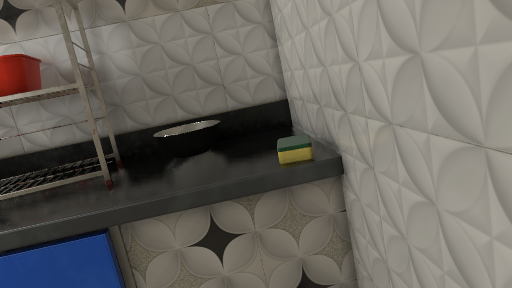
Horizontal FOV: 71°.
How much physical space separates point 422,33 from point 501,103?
0.342ft

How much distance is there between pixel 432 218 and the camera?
372mm

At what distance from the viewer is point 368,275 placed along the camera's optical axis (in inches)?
25.20

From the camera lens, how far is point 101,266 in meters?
0.635

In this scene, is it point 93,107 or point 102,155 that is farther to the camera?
point 93,107

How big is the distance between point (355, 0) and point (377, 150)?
7.63 inches

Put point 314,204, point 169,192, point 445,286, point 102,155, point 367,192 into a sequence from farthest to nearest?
point 102,155 > point 314,204 > point 169,192 > point 367,192 > point 445,286

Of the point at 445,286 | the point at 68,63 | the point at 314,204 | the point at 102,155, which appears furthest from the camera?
the point at 68,63

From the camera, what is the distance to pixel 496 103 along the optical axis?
25.0cm

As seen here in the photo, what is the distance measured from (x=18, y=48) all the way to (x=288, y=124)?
2.576 ft

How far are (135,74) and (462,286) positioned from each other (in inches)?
36.83

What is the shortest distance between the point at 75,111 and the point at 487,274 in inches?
40.89

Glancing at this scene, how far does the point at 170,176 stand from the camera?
2.471 ft

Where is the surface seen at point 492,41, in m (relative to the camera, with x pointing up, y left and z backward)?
(0.069, -0.159, -0.241)

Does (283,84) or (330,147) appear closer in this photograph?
(330,147)

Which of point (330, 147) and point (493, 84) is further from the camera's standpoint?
point (330, 147)

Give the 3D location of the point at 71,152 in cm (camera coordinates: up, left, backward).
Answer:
(-2.5, 53.3, -103.5)

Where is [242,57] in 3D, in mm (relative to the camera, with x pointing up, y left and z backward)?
(253, 39, -1047)

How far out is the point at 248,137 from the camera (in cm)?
103.5

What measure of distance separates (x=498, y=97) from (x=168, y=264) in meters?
0.602

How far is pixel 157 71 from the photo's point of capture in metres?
1.031

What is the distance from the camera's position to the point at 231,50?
1.041 metres

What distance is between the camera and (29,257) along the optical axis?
0.620 m
